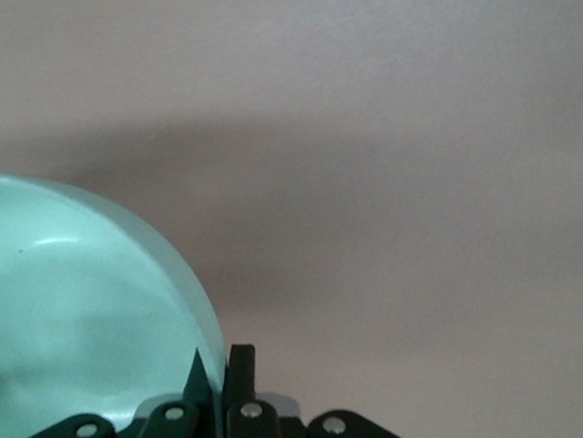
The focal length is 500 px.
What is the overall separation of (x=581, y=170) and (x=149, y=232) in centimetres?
24.7

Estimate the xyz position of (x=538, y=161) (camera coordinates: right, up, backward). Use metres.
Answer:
(0.137, 0.032, -0.285)

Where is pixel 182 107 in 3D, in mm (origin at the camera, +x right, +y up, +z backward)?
(-61, 62, -269)

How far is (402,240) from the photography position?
0.963 feet

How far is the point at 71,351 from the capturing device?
0.193 meters

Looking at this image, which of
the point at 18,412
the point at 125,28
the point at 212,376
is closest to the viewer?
the point at 212,376

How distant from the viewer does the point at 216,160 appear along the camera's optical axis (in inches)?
10.91

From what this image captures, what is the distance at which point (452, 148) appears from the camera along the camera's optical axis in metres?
0.281

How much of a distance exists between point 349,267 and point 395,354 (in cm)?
6.4

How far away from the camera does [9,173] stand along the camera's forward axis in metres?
0.275

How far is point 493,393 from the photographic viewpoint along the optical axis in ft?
1.056

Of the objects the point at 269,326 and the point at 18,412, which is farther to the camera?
the point at 269,326

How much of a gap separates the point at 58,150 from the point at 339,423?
0.755 ft

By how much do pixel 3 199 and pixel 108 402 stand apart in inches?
3.52

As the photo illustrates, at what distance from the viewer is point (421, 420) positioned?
0.325 meters

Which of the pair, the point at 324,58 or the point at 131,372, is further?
the point at 324,58

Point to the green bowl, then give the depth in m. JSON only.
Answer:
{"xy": [12, 318], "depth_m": 0.186}

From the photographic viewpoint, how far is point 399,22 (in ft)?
0.860
